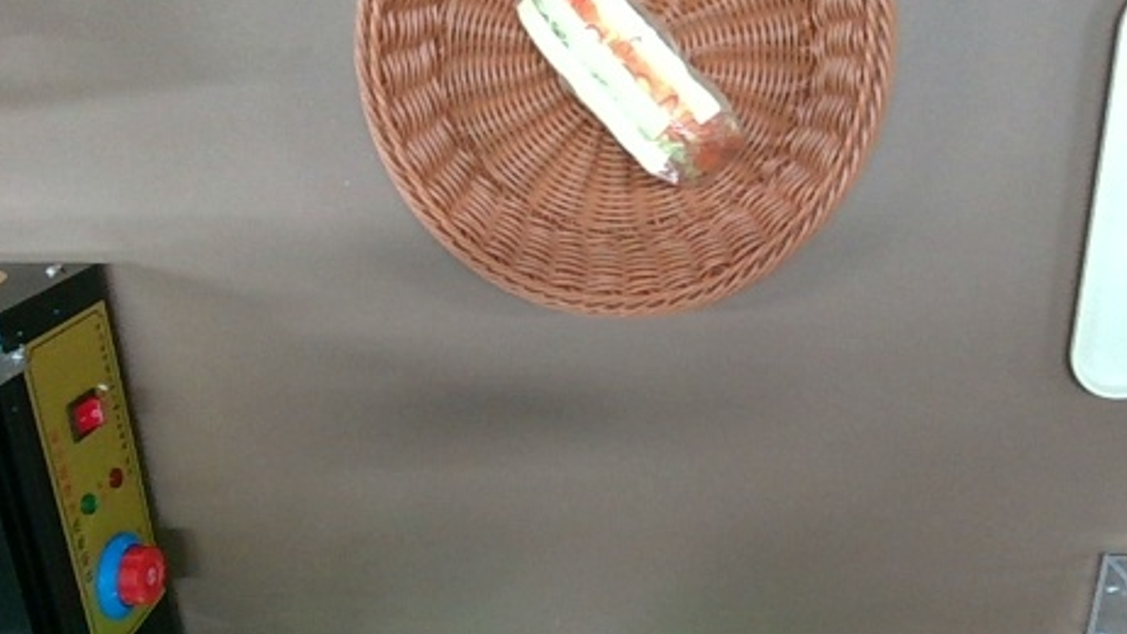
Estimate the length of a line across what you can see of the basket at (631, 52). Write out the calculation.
Actual span ≈ 29.2 cm
Endpoints: (357, 52), (891, 52)
Apparent span = 891 - 357 = 534 px
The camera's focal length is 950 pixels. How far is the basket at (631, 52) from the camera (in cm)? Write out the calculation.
Distance from the camera = focal length · actual span / apparent span = 950 · 29.2 / 534 = 51.9 cm
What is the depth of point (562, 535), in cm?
69.6
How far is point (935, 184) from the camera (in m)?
0.588
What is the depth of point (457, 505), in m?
0.690
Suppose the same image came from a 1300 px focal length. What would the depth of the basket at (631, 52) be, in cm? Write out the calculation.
Distance from the camera = focal length · actual span / apparent span = 1300 · 29.2 / 534 = 71.1 cm
